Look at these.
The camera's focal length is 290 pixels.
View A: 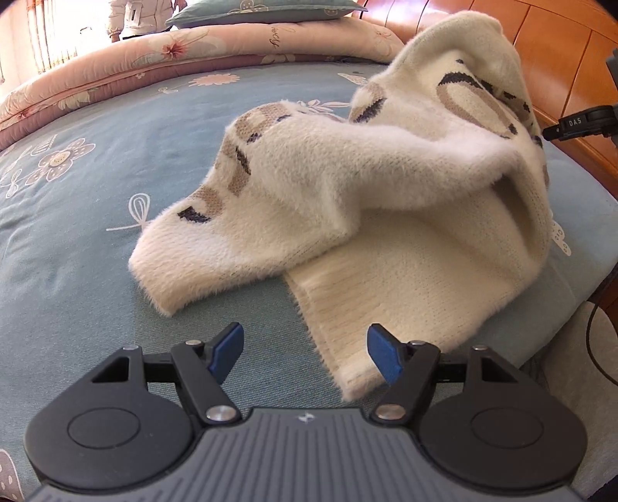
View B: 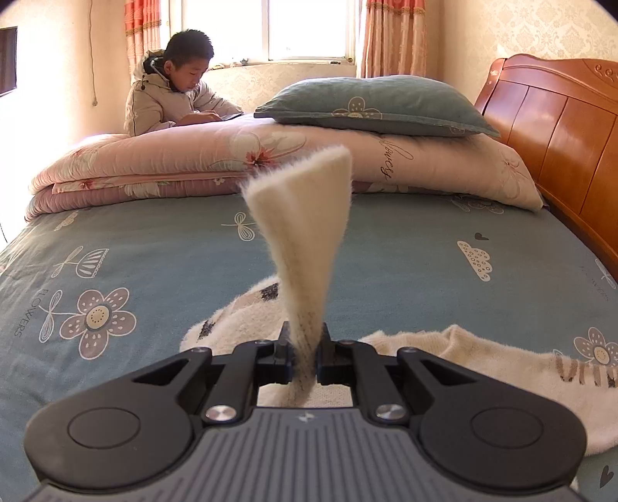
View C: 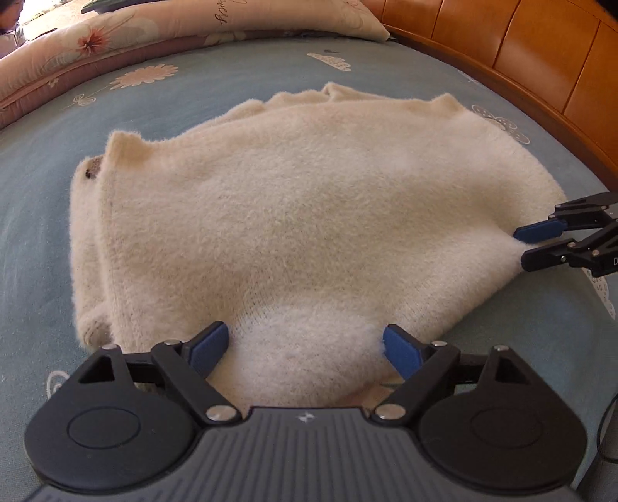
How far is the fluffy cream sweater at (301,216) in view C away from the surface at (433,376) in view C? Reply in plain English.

The vector from the fluffy cream sweater at (301,216) in view C to the surface at (433,376) in view C has a length of 13.0cm.

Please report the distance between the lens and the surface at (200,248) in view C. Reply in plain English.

The camera is separated from the surface at (200,248) in view C by 16.1cm.

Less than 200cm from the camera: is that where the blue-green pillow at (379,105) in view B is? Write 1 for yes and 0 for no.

1

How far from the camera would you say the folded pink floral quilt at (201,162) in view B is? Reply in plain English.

The folded pink floral quilt at (201,162) in view B appears at a camera distance of 69.8cm.

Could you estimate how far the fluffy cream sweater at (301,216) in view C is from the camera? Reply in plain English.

The fluffy cream sweater at (301,216) in view C is at a depth of 18.1cm.

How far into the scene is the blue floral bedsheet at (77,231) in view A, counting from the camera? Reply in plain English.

The camera sees the blue floral bedsheet at (77,231) in view A at a depth of 25.5cm.

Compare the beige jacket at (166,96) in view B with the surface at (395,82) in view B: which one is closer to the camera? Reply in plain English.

Of the beige jacket at (166,96) in view B and the surface at (395,82) in view B, nearest the camera position is the surface at (395,82) in view B.

